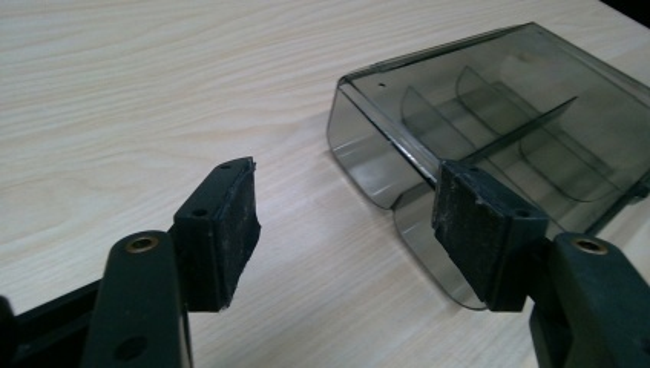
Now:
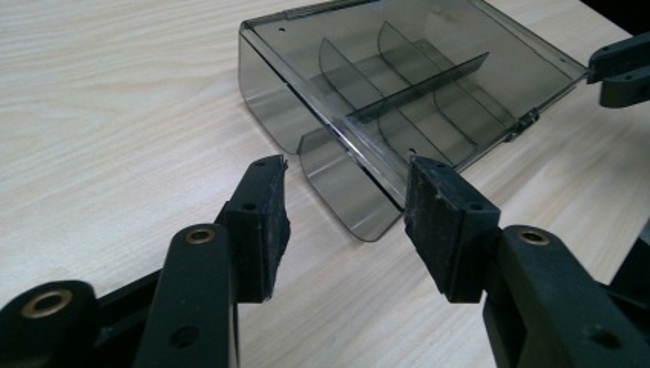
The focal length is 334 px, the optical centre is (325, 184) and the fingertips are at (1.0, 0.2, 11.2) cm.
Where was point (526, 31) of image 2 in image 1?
[608, 67]
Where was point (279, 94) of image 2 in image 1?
[369, 141]
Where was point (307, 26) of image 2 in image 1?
[397, 76]
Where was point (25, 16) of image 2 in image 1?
[127, 67]
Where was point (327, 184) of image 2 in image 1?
[419, 240]
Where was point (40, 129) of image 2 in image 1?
[143, 179]
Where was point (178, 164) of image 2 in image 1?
[271, 217]
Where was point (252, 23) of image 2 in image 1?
[350, 78]
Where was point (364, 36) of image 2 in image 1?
[444, 80]
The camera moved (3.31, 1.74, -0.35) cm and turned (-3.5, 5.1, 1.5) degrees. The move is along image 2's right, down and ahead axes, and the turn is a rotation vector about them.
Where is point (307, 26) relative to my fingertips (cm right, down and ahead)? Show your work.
In image 1: (397, 76)
Lens distortion: small
Corrected for the turn = (397, 76) rotated by (3.5, -5.1, -1.5) degrees = (365, 53)
Parallax in x = 365 - 307 = 58 px
Pixels from centre = 365 - 325 = 40 px
Depth = (focal length * move right - pixels from centre * move ahead) / parallax = (334 * 3.31 - 40 * (-0.35)) / 58 = (1105.54 - (-14)) / 58 = 1119.54 / 58 = 19.3 cm
Right of the camera = (x - centre x) * depth / focal length = (307 - 325) * 19.3 / 334 = -1.0 cm
Down from the camera = (y - centre y) * depth / focal length = (26 - 184) * 19.3 / 334 = -9.1 cm
From the fingertips = (right, down, depth) - fingertips = (-1.0, -9.1, 19.3) - (1.0, 0.2, 11.2) = (-2.0, -9.3, 8.1) cm
Would the fingertips close on that exact spot? no
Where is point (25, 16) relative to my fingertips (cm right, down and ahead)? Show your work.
In image 1: (127, 67)
Lens distortion: small
Corrected for the turn = (127, 67) rotated by (3.5, -5.1, -1.5) degrees = (75, 42)
Parallax in x = 75 - 25 = 50 px
Pixels from centre = 75 - 325 = -250 px
Depth = (focal length * move right - pixels from centre * move ahead) / parallax = (334 * 3.31 - (-250) * (-0.35)) / 50 = (1105.54 - 87.5) / 50 = 1018.04 / 50 = 20.4 cm
Right of the camera = (x - centre x) * depth / focal length = (25 - 325) * 20.4 / 334 = -18.3 cm
Down from the camera = (y - centre y) * depth / focal length = (16 - 184) * 20.4 / 334 = -10.3 cm
From the fingertips = (right, down, depth) - fingertips = (-18.3, -10.3, 20.4) - (1.0, 0.2, 11.2) = (-19.3, -10.5, 9.2) cm
Would the fingertips close on that exact spot? no
